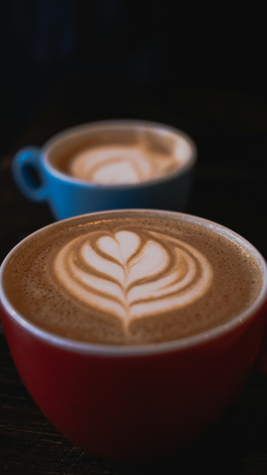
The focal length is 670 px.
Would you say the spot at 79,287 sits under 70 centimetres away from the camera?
yep
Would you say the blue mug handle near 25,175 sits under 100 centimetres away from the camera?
yep
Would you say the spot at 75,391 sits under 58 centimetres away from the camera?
yep
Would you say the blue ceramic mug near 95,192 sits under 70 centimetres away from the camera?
yep
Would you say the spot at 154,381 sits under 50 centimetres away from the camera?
yep
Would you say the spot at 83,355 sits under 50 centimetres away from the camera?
yep
